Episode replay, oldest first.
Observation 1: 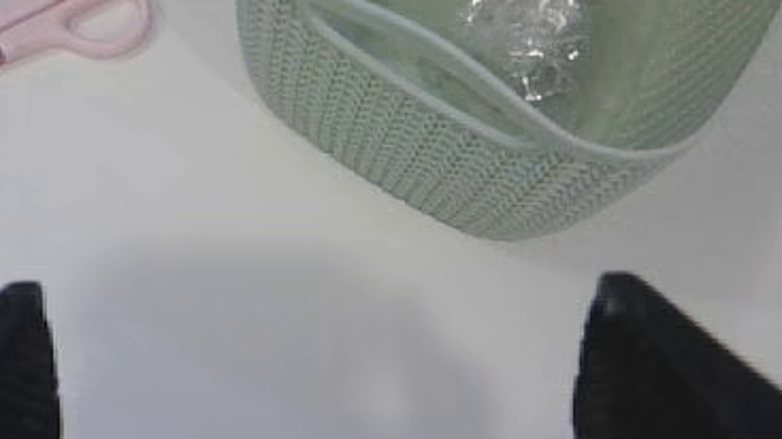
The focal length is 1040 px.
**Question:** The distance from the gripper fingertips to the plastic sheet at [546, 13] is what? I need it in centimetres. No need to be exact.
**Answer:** 25

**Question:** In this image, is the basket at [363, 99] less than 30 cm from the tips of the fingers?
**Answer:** Yes.

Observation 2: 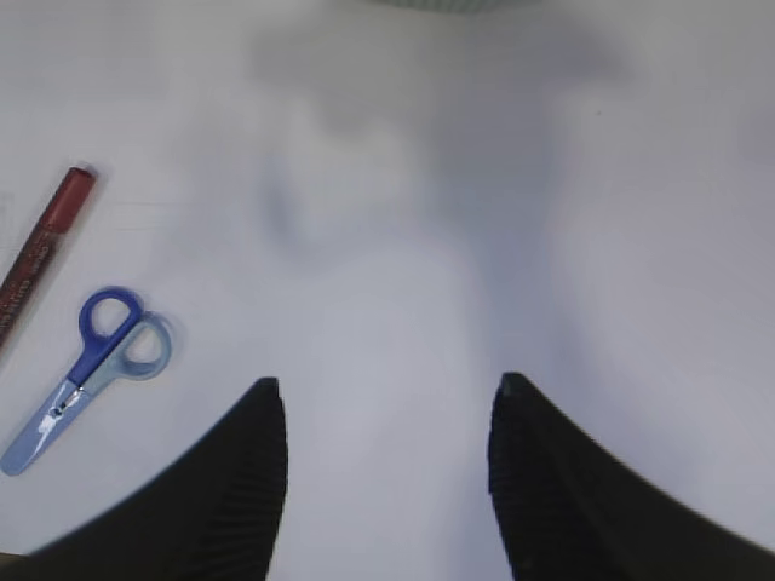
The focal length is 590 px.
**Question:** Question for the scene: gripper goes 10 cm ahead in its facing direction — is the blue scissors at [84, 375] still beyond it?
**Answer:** Yes.

